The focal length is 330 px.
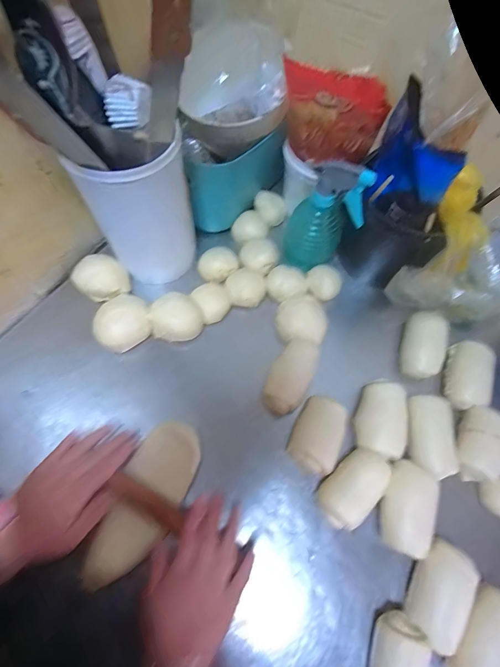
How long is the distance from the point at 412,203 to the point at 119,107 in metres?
0.35

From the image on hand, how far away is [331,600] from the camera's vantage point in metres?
0.36

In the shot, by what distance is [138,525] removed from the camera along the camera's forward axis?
37.5 centimetres

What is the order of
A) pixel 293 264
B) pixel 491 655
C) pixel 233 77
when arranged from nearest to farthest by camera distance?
pixel 491 655 < pixel 233 77 < pixel 293 264

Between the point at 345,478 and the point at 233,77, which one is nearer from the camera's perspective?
the point at 345,478

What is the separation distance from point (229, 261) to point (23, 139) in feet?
0.92

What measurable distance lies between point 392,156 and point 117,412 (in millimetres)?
475

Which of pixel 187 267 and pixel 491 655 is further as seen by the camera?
pixel 187 267

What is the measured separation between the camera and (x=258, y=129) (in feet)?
1.45

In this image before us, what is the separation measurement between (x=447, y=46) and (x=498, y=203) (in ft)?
0.83

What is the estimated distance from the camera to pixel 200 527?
352 millimetres

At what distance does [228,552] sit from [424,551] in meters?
0.22

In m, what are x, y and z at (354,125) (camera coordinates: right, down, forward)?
(0.125, -0.248, 0.390)

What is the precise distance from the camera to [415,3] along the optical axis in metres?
0.35

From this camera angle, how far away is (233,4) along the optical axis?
0.46 m

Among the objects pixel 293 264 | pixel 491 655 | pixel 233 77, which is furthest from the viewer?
pixel 293 264

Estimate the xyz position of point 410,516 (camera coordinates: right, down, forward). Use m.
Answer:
(0.186, 0.212, 0.379)

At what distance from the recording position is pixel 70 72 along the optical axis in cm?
22.0

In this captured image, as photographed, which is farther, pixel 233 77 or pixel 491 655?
pixel 233 77

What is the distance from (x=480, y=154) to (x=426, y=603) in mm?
545

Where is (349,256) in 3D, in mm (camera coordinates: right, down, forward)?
(165, -127, 539)

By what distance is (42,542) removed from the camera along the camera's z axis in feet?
1.07

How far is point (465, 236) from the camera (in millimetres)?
385
